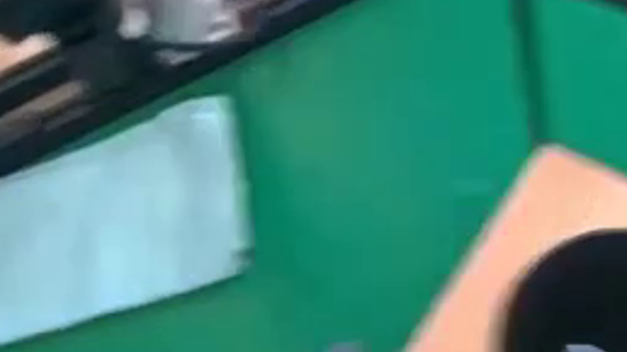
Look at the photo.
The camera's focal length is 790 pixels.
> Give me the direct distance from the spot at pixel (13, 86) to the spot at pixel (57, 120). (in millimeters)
Looks like 53mm.
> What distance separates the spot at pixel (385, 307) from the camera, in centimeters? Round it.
Somewhere near 44cm.
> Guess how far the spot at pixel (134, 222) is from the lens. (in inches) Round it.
The spot at pixel (134, 222) sits about 20in away.
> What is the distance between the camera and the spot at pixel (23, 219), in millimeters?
About 547mm from the camera.
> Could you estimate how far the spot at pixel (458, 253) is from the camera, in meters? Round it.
Roughly 0.44m.
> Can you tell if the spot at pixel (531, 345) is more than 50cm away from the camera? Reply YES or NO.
NO
